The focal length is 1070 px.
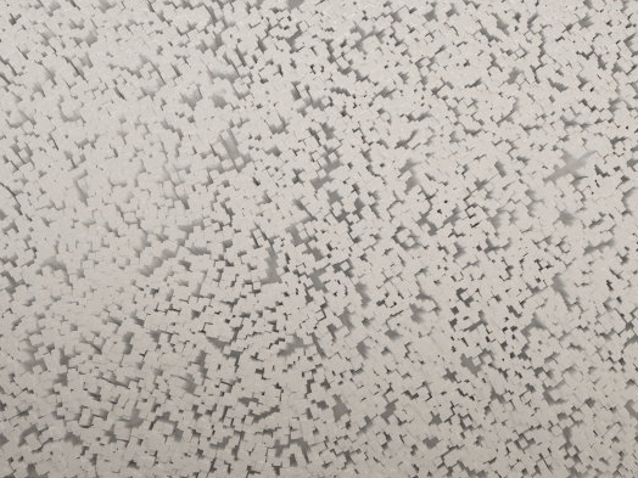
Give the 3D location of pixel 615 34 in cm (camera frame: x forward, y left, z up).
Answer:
(137, -39, 26)

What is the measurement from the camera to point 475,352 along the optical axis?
138 cm

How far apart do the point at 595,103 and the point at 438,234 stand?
0.27m

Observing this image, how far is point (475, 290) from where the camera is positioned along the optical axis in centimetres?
138

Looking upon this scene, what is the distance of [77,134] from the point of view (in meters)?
1.40

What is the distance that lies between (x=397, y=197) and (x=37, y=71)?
1.60ft

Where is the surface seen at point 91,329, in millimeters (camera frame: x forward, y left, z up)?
(1398, 276, -105)

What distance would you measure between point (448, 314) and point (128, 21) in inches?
21.9

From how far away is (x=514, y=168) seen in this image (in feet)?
4.52

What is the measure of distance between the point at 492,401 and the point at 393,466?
0.14m

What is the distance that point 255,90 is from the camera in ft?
4.54

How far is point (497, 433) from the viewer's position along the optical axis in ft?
4.54

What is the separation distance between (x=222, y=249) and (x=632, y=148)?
55 centimetres

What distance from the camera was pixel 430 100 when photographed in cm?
138

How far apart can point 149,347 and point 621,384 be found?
59cm

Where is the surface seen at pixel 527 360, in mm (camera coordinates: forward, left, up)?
(1379, -262, -151)

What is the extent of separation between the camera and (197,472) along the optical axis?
1426 mm

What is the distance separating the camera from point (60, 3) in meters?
1.39
